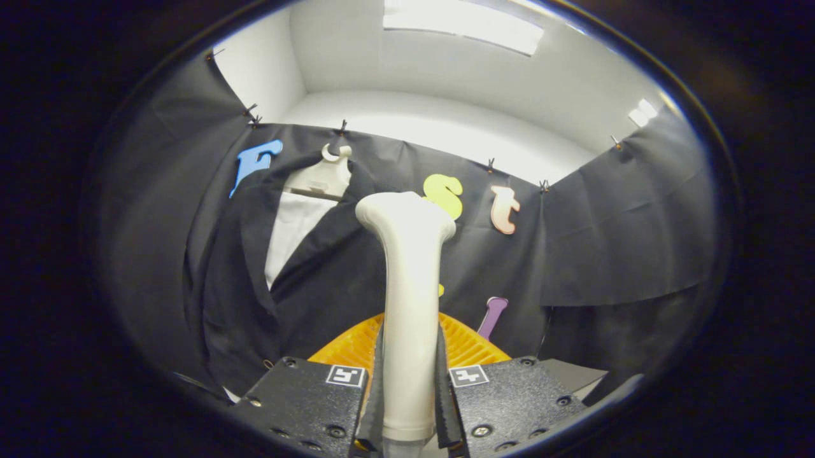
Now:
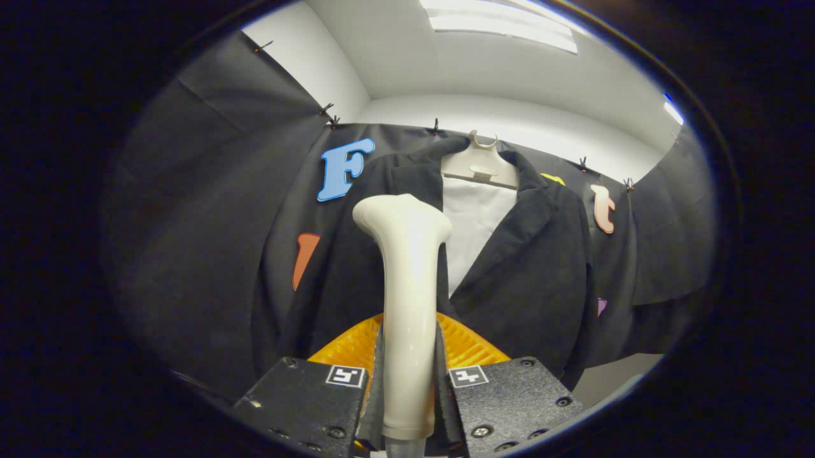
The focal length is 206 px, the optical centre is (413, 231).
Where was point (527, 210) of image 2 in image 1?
[330, 222]
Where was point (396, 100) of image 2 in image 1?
[326, 95]
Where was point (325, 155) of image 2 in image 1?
[240, 155]
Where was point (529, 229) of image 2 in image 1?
[326, 239]
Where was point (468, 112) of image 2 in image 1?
[389, 110]
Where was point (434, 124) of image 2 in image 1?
[342, 126]
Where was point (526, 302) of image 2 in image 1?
[320, 299]
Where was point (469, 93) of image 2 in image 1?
[399, 90]
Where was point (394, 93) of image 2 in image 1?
[327, 88]
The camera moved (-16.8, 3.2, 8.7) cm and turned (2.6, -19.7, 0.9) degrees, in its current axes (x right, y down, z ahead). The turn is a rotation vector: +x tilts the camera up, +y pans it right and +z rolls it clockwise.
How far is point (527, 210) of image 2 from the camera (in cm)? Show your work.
Match in image 1: (330, 222)
Lens distortion: too large to triangulate
Estimated depth: about 23.4 cm
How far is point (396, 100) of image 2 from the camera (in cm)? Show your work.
Match in image 1: (326, 95)
Lens distortion: too large to triangulate
Estimated depth: about 169.1 cm
